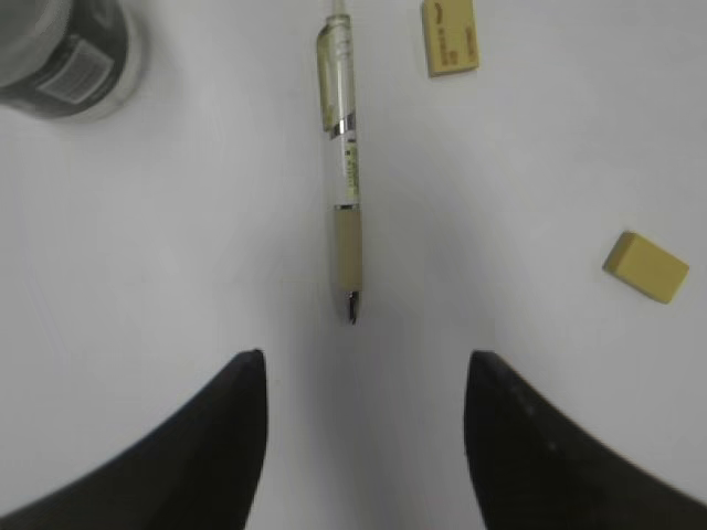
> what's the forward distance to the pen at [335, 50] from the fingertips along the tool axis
Still 0.151 m.
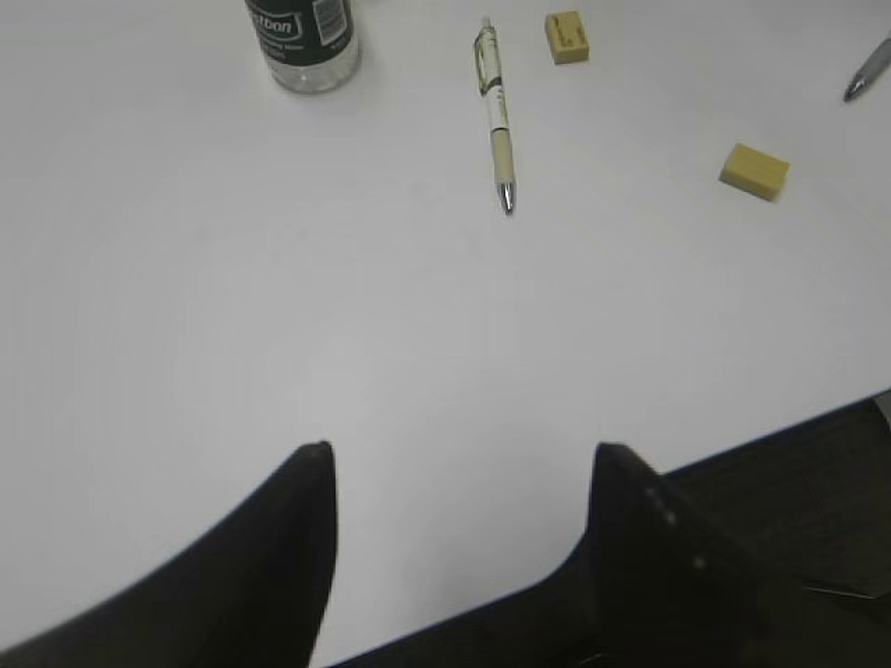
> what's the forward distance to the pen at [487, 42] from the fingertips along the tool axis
Still 0.365 m.
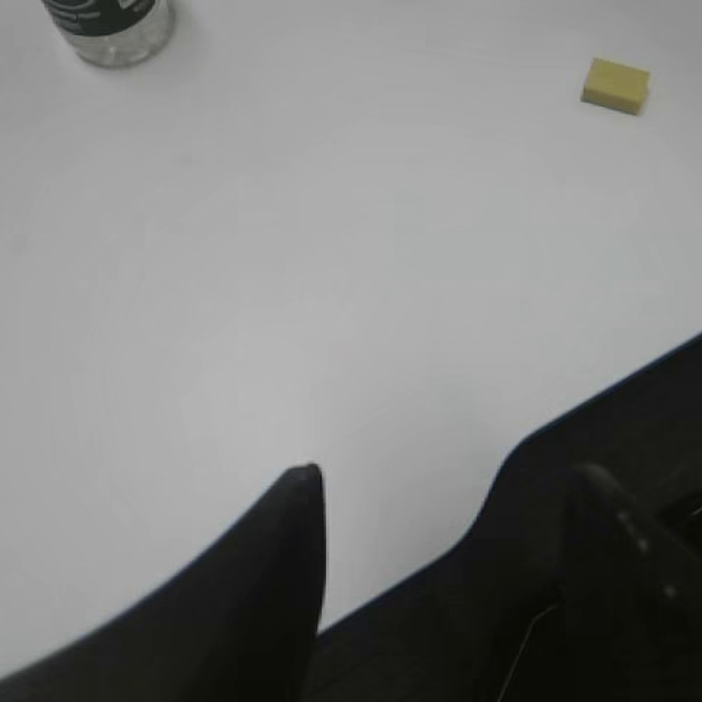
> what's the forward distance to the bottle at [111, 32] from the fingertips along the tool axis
Still 0.298 m.
